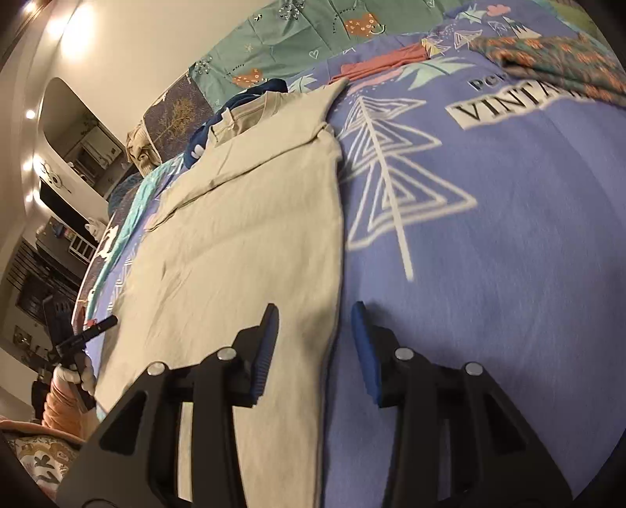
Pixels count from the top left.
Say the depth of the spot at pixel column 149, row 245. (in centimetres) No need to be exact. 38 centimetres.
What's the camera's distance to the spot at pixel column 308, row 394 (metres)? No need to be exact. 0.10 metres.
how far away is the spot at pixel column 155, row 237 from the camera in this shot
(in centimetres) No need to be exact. 38 centimetres.
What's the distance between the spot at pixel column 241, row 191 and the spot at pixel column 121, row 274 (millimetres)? 449 millimetres.
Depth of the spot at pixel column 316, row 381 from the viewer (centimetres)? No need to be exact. 11 centimetres.
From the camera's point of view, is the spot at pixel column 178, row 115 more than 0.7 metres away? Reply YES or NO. YES.
